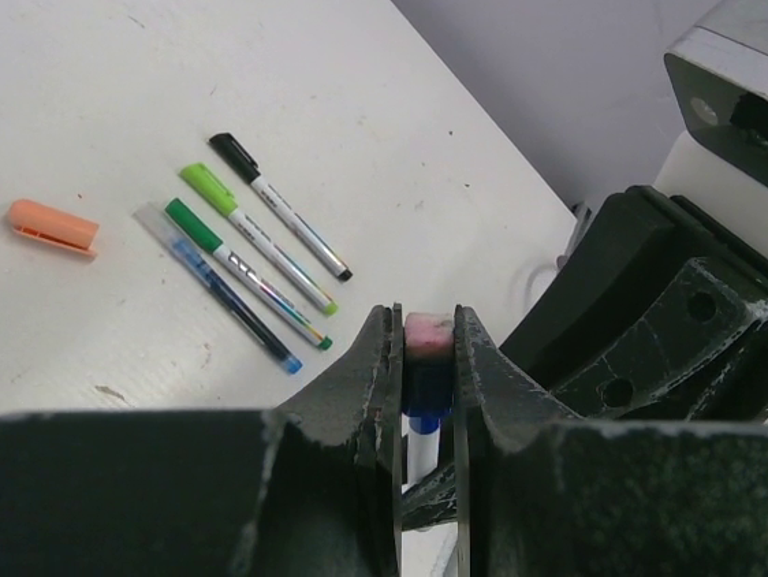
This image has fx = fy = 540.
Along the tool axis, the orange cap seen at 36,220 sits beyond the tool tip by 106 millimetres.
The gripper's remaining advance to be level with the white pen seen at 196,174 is 185 millimetres.
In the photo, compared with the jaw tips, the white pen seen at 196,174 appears higher.
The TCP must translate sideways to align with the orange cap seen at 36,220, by 208 millimetres to the left.
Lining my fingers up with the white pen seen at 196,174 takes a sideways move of 160 millimetres to the left.
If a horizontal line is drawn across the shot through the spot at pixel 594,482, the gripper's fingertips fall above it.
